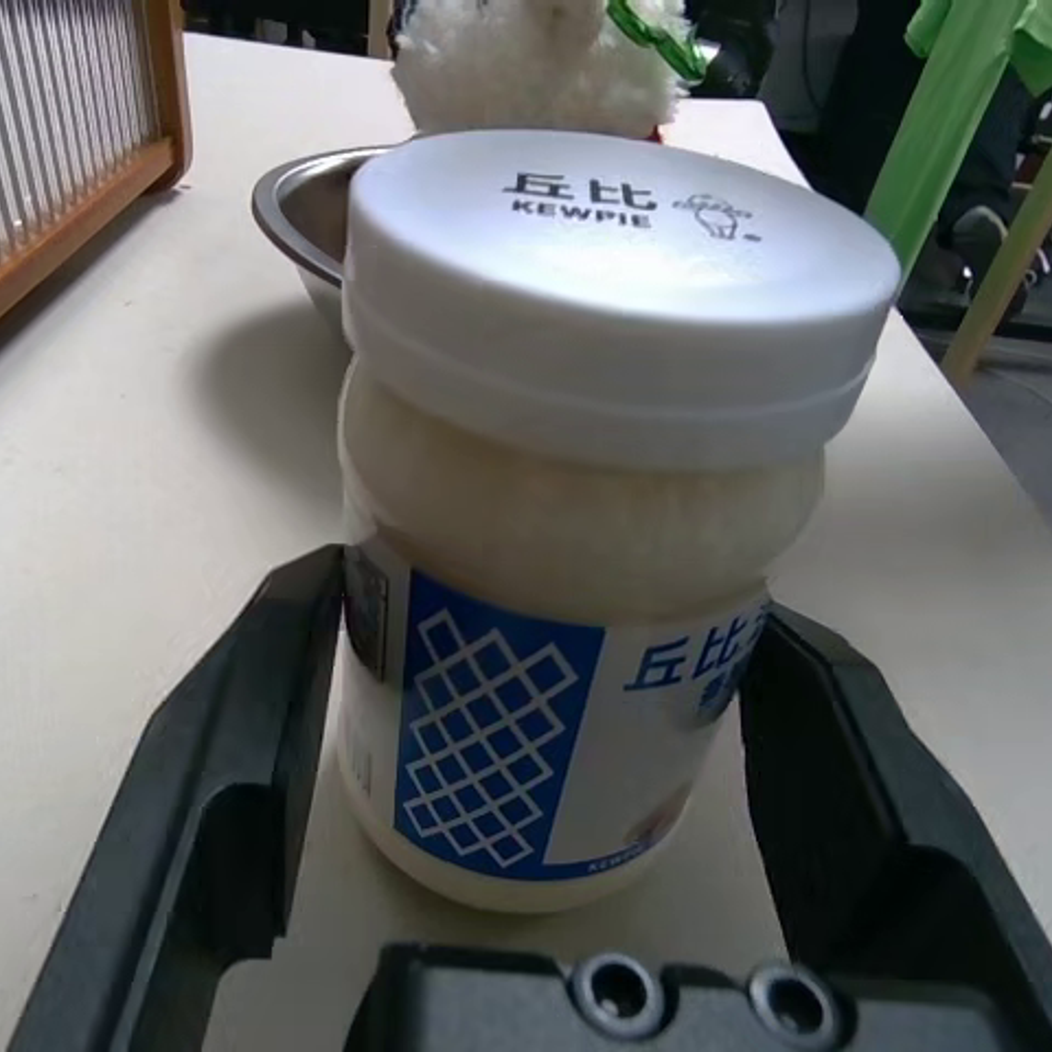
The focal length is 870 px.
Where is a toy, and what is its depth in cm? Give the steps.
Location: (529, 53)
Opposite edges: (395, 64), (676, 70)
Apparent size = √((676 - 395)² + (70 - 64)²) = 281 px
Actual size ≈ 7.1 cm
Distance from the camera = focal length · actual size / apparent size = 870 · 7.1 / 281 = 22.0 cm
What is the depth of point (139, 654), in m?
0.17
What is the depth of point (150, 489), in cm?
20.6
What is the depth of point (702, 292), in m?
0.07
